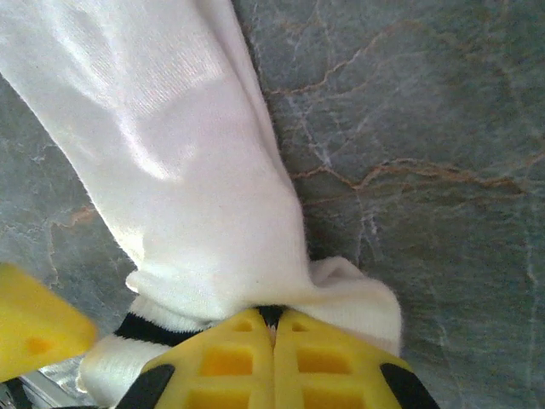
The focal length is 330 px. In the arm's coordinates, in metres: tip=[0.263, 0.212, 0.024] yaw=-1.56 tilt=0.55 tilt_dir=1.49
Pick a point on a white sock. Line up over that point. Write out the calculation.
White sock: at (179, 145)
Spot straight below the gripper: (292, 307)
Offset right in the image ≈ -0.032 m
Offset up in the image ≈ 0.047 m
Image right, in the arm's axes = (cos(yaw), sin(yaw)) = (cos(-1.56), sin(-1.56)) = (0.011, -1.000)
Image up, in the arm's axes = (-sin(yaw), cos(yaw)) = (1.000, 0.011)
Move = offset right × image right + offset up × image up = -0.032 × (0.011, -1.000) + 0.047 × (1.000, 0.011) = (0.047, 0.033) m
Target = tip + move = (0.263, 0.212) + (0.047, 0.033) = (0.310, 0.245) m
Distance to move = √(0.047² + 0.033²) = 0.057 m
Lined up before the move (within 0.02 m)? 0.057 ≥ 0.02, so no
